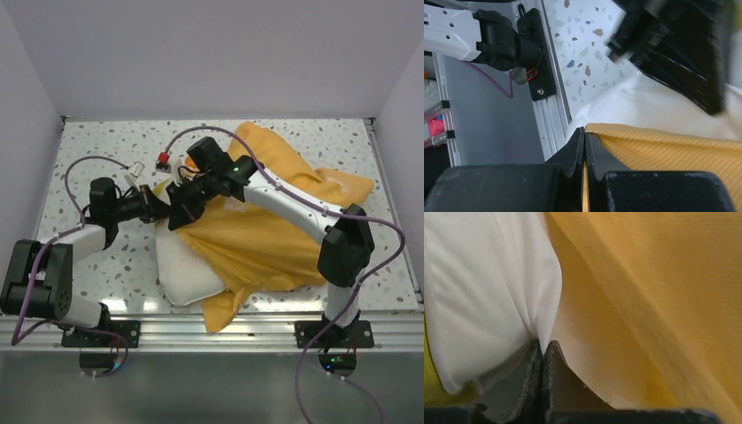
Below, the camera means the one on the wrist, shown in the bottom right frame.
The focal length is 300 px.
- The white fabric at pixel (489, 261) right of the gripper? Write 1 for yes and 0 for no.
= 0
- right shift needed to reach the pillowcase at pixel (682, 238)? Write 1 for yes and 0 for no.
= 1
